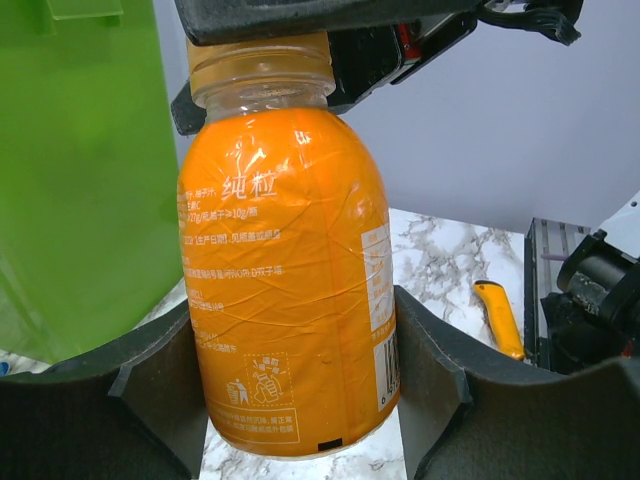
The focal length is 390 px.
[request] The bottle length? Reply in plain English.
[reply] It's 102 millimetres long.
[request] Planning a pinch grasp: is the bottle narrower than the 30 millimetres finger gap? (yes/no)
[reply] no
